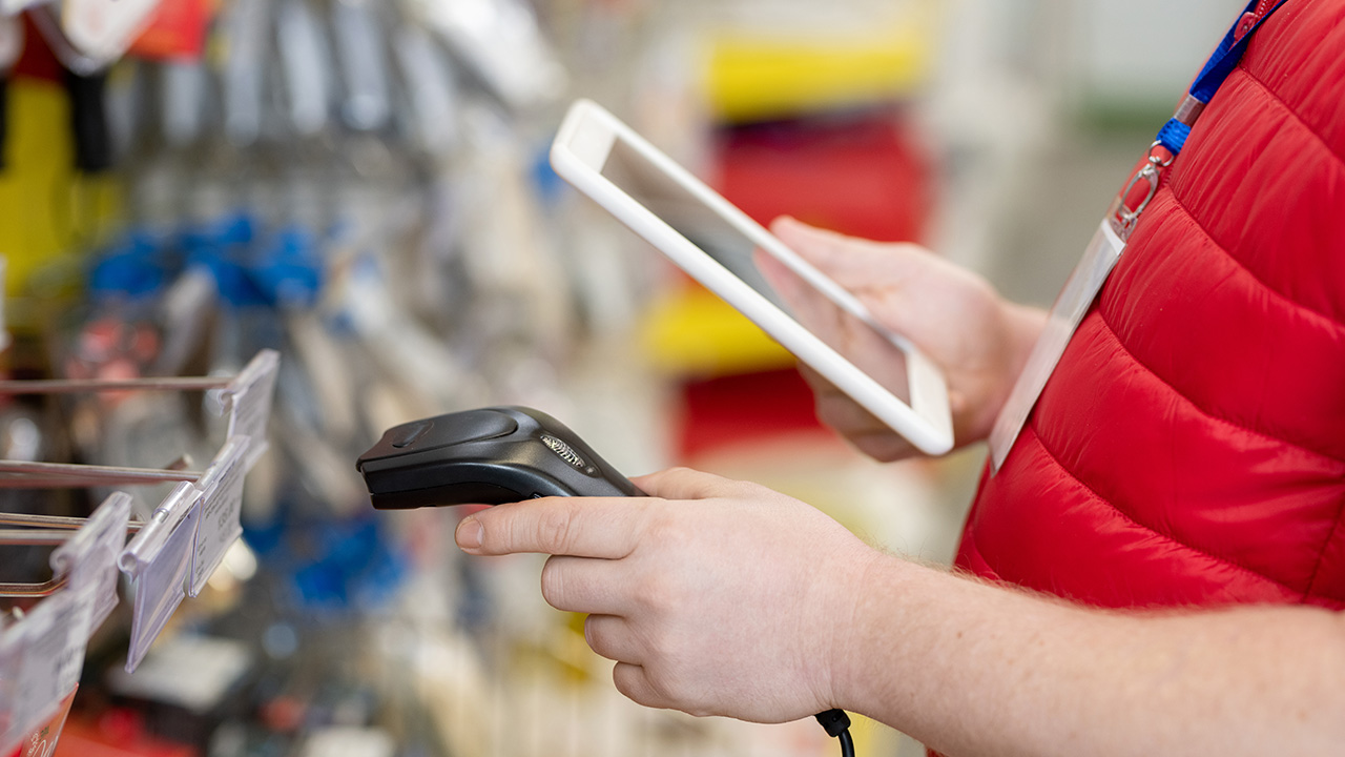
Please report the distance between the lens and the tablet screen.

Its depth is about 642 mm.

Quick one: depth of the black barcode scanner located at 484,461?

I'd say 485 mm.

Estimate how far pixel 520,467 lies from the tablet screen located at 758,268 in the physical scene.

Just about 196 mm.

